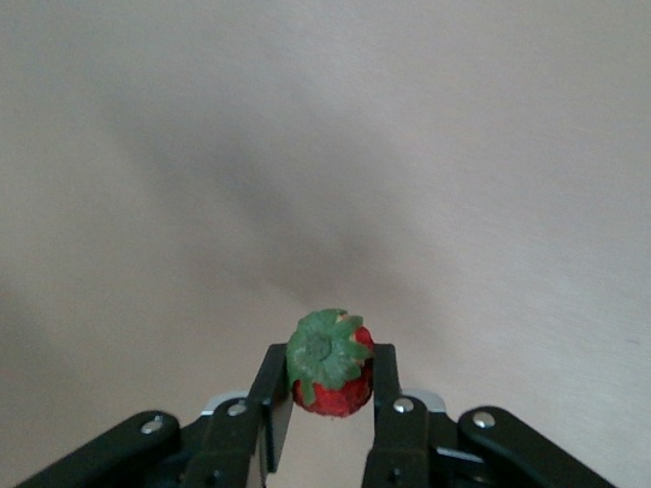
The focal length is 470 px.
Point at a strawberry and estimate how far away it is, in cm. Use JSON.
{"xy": [329, 352], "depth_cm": 14.0}
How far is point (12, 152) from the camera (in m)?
0.25
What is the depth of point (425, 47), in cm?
22.6
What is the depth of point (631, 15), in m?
0.21
